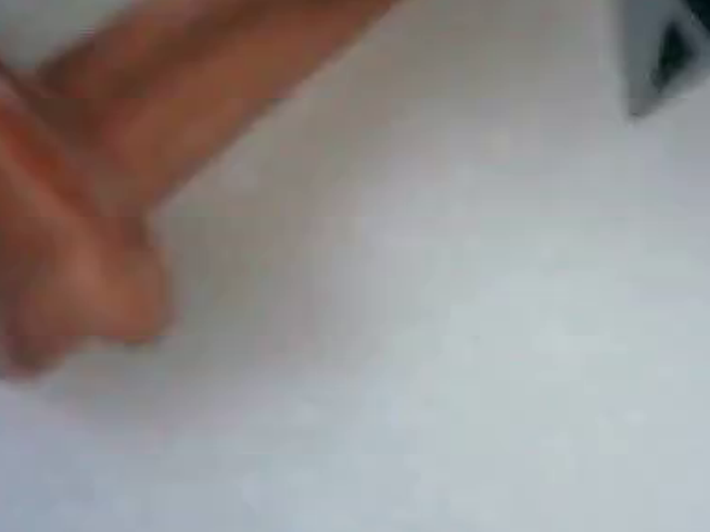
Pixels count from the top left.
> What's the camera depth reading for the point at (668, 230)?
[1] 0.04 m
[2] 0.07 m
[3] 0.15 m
[3]
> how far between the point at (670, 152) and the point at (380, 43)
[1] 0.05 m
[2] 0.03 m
[1]
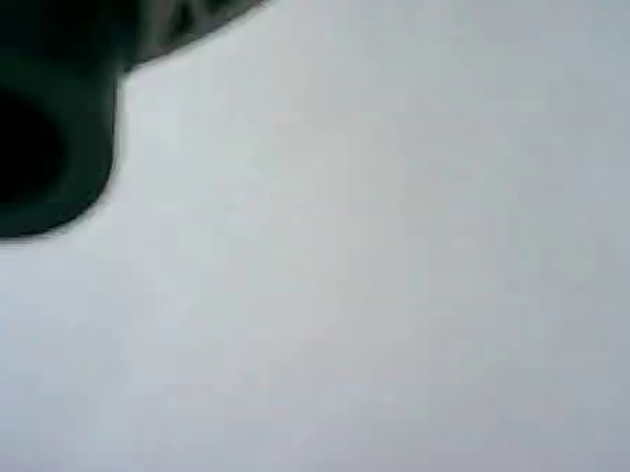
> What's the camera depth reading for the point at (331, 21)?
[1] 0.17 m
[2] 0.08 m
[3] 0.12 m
[1]
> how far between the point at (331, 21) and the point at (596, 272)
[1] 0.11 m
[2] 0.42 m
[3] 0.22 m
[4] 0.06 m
[1]
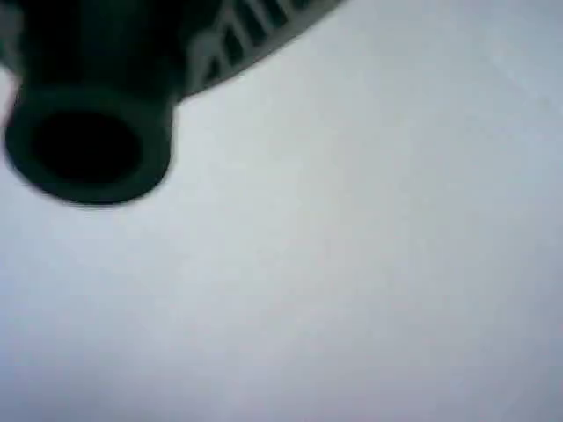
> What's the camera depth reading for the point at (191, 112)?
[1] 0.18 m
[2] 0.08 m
[1]
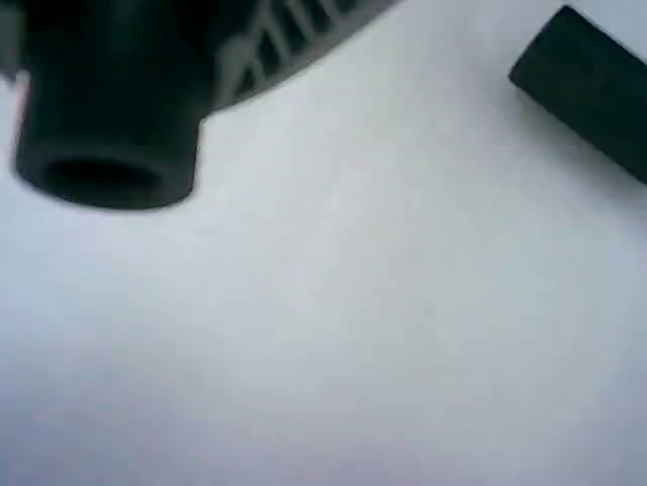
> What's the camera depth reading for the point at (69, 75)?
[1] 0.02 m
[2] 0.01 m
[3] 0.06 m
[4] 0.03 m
[3]
